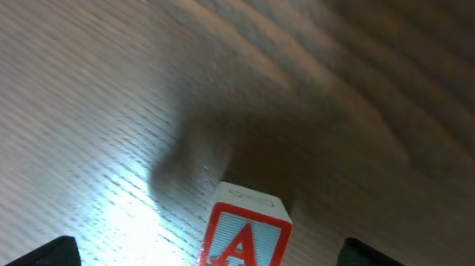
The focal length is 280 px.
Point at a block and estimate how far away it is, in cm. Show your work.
Pixel: (248, 231)
Edges: (208, 226), (285, 249)
Span in the image = √((285 - 208)² + (249 - 226)²) = 80 px
Actual span ≈ 2.9 cm
Distance from the camera = focal length · actual span / span in the image = 280 · 2.9 / 80 = 10.2 cm
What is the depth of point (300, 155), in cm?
12.4
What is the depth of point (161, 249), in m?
0.137
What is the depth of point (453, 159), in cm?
11.8
